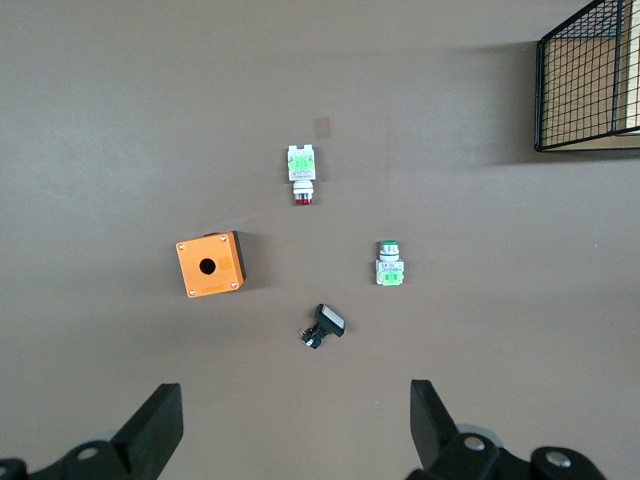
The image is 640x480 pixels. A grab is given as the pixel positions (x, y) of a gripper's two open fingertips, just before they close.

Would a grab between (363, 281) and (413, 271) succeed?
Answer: Yes

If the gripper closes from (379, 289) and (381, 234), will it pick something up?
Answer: Yes

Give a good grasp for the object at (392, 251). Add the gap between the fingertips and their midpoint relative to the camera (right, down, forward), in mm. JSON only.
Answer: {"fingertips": [[369, 261], [406, 260]], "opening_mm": 56, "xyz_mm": [97, 25, 580]}

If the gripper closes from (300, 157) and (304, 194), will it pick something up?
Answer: No

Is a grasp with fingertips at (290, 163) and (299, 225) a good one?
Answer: No

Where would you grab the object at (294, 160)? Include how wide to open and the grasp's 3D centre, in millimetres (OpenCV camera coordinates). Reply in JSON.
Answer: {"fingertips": [[283, 176], [321, 175]], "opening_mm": 54, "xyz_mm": [-30, -99, 561]}

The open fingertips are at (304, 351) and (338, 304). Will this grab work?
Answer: Yes

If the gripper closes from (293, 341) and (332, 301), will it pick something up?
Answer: Yes

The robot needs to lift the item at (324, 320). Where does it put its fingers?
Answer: [[307, 305], [344, 339]]

